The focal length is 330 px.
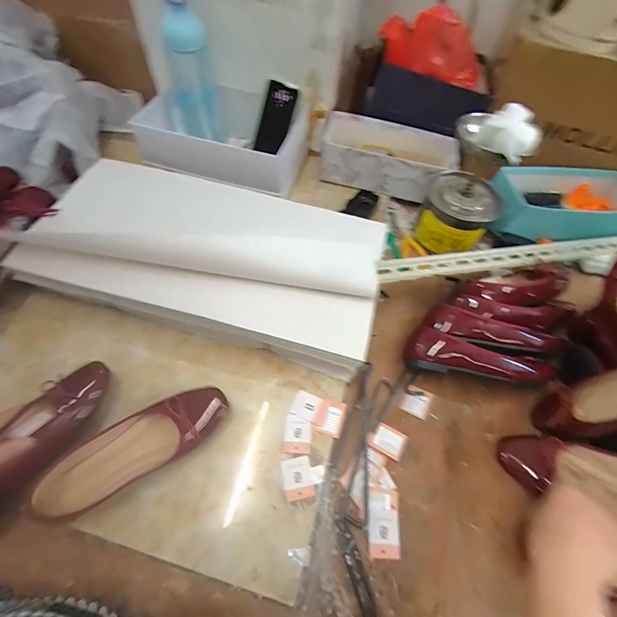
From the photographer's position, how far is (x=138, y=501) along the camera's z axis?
41.4 cm

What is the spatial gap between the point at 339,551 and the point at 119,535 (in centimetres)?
26.8

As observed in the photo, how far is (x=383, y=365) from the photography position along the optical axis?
54.4cm

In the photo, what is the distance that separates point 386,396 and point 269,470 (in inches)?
8.19

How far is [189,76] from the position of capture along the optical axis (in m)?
0.63

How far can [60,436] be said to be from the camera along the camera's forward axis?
424 millimetres

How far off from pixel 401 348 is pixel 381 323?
0.181 ft

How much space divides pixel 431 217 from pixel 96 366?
24.66 inches

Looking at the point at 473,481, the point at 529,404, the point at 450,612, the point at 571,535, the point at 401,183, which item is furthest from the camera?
the point at 401,183

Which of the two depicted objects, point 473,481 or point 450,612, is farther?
point 473,481

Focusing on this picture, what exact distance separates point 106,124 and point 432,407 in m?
0.91

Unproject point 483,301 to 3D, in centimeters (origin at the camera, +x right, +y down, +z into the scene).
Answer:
(29.5, -1.1, 55.8)

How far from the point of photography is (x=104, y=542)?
1.301ft

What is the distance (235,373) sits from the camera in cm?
51.3

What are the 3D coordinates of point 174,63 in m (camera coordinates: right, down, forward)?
(-0.248, -0.452, 0.612)

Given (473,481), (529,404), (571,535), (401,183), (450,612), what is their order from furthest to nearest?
(401,183) > (529,404) > (473,481) > (450,612) > (571,535)

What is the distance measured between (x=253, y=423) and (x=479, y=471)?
341 millimetres

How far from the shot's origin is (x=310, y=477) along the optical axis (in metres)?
0.44

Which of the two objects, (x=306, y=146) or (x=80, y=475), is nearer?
(x=80, y=475)

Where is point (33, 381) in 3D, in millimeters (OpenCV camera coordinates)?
(-395, 105, 476)

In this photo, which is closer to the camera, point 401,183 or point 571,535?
point 571,535

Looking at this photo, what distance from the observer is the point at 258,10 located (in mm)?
646

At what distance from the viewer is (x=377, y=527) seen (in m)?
0.43
